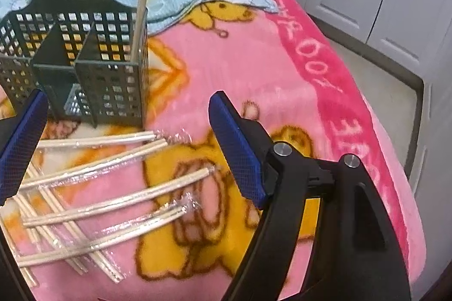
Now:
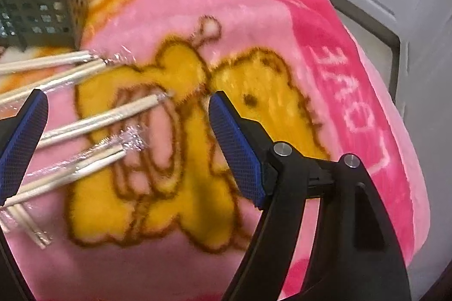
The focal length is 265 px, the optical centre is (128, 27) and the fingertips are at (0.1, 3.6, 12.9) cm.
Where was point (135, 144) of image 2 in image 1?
[191, 206]
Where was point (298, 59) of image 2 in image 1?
[319, 133]
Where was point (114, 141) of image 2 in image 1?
[175, 204]
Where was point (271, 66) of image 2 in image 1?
[297, 140]
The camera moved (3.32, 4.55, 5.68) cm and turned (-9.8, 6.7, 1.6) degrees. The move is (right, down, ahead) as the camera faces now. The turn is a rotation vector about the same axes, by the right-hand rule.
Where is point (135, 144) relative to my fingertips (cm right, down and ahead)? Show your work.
Match in image 1: (191, 206)
Lens distortion: too large to triangulate
Estimated depth ≈ 18.3 cm
Right of the camera ≈ 0.5 cm
Down from the camera ≈ 8.7 cm
From the fingertips = (right, down, depth) - fingertips = (0.5, 8.7, 18.3) - (0.1, 3.6, 12.9) = (0.4, 5.1, 5.4) cm
Between the fingers? no
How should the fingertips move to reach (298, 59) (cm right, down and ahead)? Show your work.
Match in image 1: (319, 133)
Lens distortion: too large to triangulate
Estimated depth ≈ 22.6 cm
Right of the camera ≈ 17.1 cm
Down from the camera ≈ 3.2 cm
From the fingertips = (right, down, depth) - fingertips = (17.1, 3.2, 22.6) - (0.1, 3.6, 12.9) = (17.0, -0.4, 9.7) cm
Between the fingers? no
